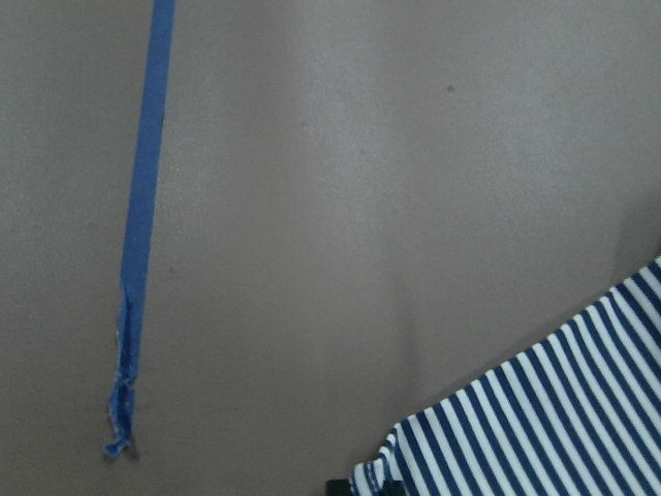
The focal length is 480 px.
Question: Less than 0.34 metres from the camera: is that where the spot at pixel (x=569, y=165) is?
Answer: yep

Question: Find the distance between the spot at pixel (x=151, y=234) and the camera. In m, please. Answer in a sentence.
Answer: The spot at pixel (x=151, y=234) sits 0.183 metres from the camera.

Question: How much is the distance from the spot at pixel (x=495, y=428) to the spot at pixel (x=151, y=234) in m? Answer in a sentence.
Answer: In the real scene, the spot at pixel (x=495, y=428) and the spot at pixel (x=151, y=234) are separated by 0.143 metres, point to point.

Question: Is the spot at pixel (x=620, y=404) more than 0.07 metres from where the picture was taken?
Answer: yep

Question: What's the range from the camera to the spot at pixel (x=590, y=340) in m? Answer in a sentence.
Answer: From the viewpoint of this photo, the spot at pixel (x=590, y=340) is 0.173 metres away.

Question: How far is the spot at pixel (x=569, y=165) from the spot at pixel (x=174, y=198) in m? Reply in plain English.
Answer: Straight-line distance, the spot at pixel (x=569, y=165) to the spot at pixel (x=174, y=198): 0.156 metres.

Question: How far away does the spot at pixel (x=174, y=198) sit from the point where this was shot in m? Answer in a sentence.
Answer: Looking through the camera, the spot at pixel (x=174, y=198) is about 0.187 metres away.

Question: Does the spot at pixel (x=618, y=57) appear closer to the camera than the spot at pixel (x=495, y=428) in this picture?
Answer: nope

